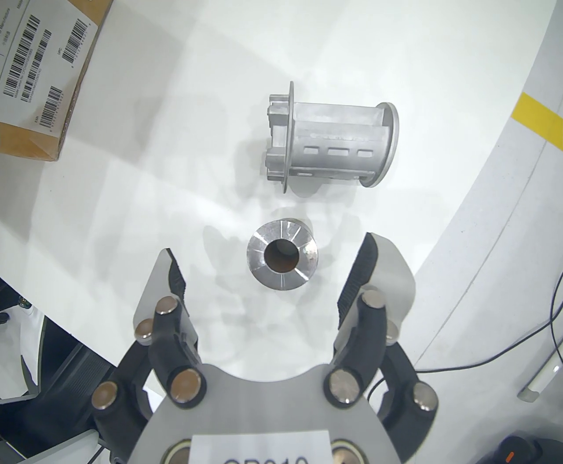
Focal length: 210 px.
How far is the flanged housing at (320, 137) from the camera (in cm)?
10.3
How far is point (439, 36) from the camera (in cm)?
12.8
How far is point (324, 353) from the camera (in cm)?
17.8
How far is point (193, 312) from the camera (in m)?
0.187
